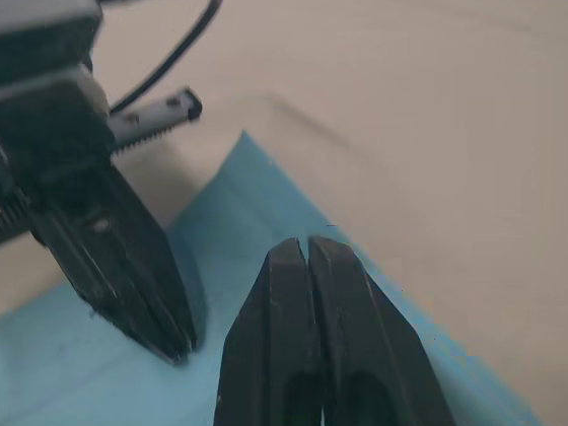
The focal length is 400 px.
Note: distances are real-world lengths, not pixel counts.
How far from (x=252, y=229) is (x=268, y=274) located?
0.070 m

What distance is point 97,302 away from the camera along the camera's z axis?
110mm

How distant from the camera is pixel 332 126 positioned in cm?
19.5

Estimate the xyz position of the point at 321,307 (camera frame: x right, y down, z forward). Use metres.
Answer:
(0.006, 0.016, 0.068)

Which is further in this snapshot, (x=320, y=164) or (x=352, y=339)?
(x=320, y=164)

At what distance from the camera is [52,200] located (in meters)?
0.117

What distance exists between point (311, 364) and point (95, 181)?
0.318 feet

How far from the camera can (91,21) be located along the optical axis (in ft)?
0.322

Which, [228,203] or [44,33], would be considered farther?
[228,203]

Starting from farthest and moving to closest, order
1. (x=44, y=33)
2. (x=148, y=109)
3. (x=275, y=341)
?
(x=148, y=109) > (x=44, y=33) > (x=275, y=341)

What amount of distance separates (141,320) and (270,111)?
0.439 ft

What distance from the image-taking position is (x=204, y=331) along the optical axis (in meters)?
0.127

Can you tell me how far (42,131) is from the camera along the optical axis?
0.114 meters

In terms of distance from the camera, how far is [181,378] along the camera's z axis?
0.393 feet

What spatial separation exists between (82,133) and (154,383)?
0.080 m

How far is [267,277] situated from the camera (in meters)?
0.074

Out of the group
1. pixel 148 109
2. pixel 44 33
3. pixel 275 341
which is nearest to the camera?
pixel 275 341

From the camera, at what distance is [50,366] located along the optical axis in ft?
0.413

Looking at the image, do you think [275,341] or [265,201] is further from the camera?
[265,201]

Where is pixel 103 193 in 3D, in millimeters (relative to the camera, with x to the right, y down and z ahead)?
(-57, -6, 124)

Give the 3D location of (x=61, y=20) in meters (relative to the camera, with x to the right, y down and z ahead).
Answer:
(-0.053, -0.046, 0.091)

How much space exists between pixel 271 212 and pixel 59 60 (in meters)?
0.082

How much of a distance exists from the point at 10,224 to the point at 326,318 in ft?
0.389
